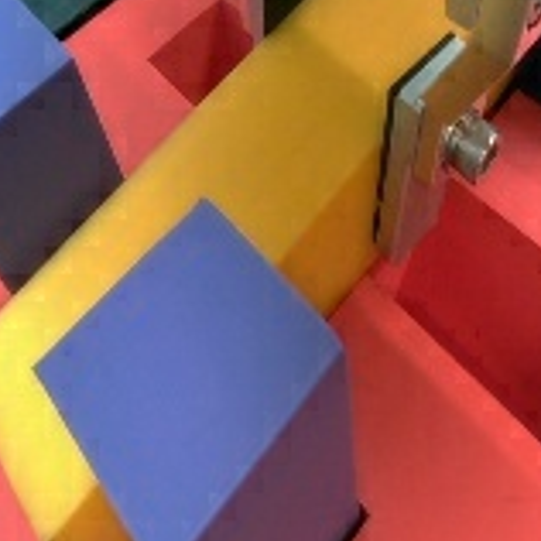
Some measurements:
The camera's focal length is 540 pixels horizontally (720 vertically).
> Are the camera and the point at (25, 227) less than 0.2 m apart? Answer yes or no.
Yes
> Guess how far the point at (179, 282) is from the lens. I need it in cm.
The distance between the lens and the point at (179, 282) is 7 cm.
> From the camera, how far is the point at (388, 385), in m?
From the lens, the point at (388, 385) is about 0.12 m away.
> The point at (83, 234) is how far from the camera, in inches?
The z-distance from the camera to the point at (83, 234) is 4 in.
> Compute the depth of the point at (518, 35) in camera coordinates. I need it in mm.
From where the picture was taken, the point at (518, 35) is about 91 mm away.
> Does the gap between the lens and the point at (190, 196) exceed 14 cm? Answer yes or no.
No
